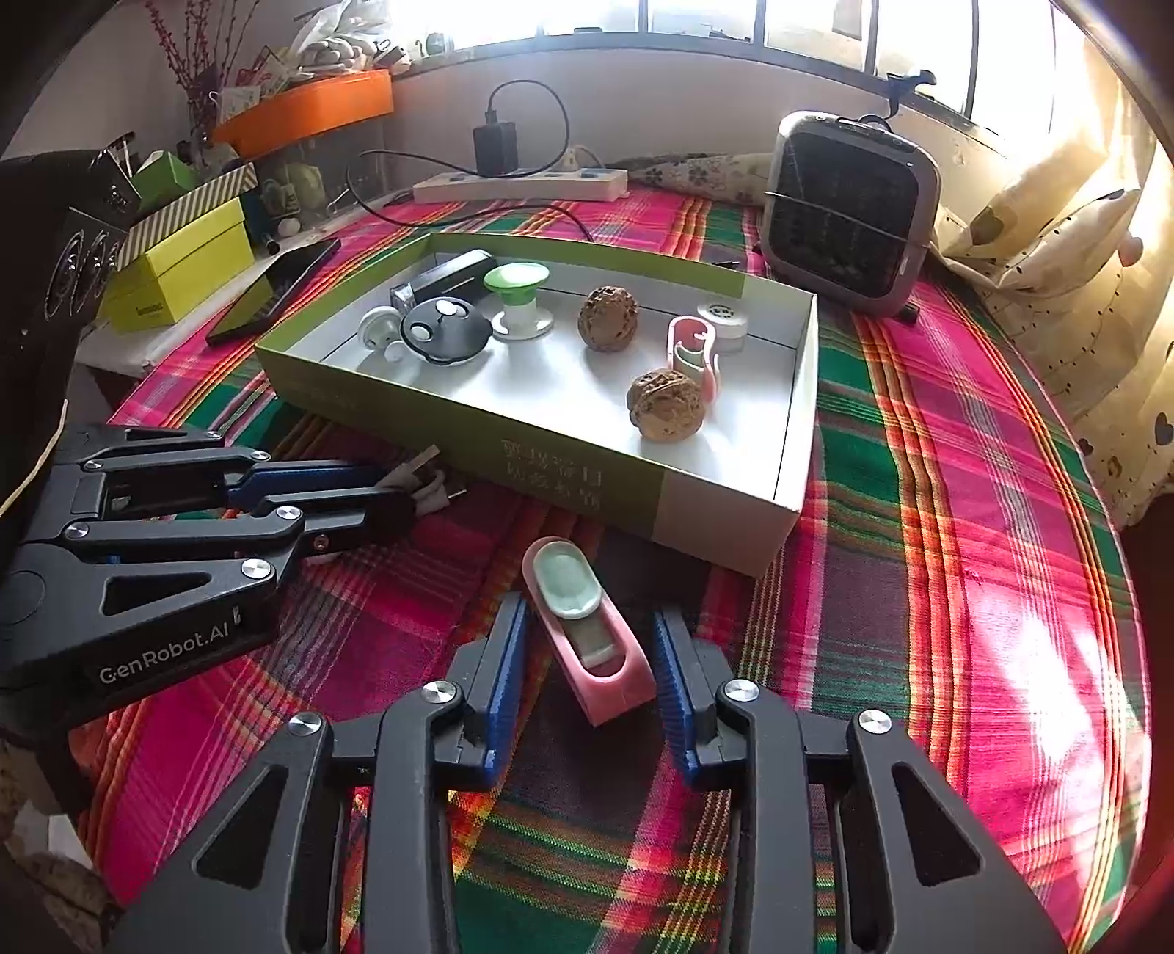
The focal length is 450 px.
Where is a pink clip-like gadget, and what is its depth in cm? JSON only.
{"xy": [601, 657], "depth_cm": 10.5}
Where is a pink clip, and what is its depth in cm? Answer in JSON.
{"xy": [690, 336], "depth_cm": 19.5}
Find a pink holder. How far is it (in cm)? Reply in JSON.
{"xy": [605, 697], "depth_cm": 9.9}
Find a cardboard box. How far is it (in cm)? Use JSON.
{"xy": [715, 492], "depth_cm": 11.2}
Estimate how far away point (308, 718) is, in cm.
6.5
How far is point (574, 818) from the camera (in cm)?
9.1
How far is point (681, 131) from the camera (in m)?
0.412
